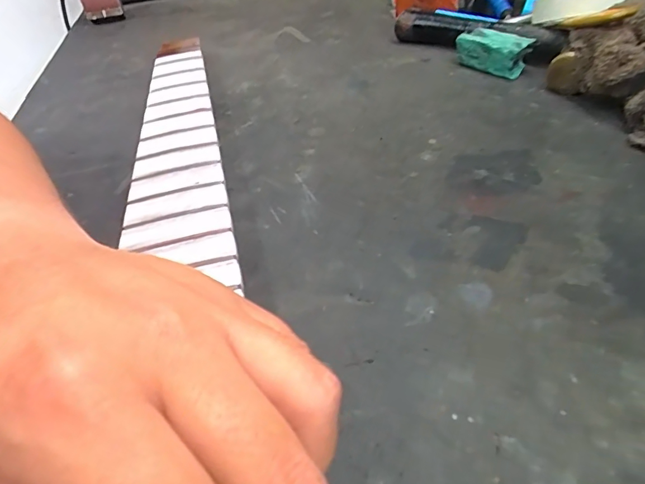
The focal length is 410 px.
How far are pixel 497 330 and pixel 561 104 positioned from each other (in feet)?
0.732

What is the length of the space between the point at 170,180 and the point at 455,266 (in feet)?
0.515

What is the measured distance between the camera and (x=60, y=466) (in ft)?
0.233

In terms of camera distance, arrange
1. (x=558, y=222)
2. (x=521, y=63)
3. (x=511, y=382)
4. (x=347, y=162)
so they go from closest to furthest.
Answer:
(x=511, y=382) < (x=558, y=222) < (x=347, y=162) < (x=521, y=63)

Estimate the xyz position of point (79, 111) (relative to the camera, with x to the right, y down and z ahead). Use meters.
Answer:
(-0.226, -0.121, 0.385)

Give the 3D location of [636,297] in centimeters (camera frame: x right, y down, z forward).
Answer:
(13.2, 2.3, 17.4)

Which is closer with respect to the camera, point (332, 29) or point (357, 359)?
point (357, 359)

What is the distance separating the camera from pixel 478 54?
354 mm

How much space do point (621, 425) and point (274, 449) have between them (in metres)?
0.121

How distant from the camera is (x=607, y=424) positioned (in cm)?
13.7

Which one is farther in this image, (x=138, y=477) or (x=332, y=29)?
(x=332, y=29)

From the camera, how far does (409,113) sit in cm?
31.6

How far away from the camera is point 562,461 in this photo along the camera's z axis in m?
0.130

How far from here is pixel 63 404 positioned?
74 millimetres

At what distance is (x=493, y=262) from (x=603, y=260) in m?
0.049

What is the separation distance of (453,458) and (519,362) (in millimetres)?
46

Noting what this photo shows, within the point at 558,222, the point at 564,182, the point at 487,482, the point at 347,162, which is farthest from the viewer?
the point at 347,162

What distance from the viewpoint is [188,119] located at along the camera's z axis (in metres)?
0.289

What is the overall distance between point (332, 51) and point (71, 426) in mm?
443

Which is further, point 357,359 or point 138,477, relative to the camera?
point 357,359

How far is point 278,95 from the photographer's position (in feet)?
1.198

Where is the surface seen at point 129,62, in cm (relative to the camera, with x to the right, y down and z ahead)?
(-21.9, -20.4, 47.1)

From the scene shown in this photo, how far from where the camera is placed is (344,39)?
1.554 ft
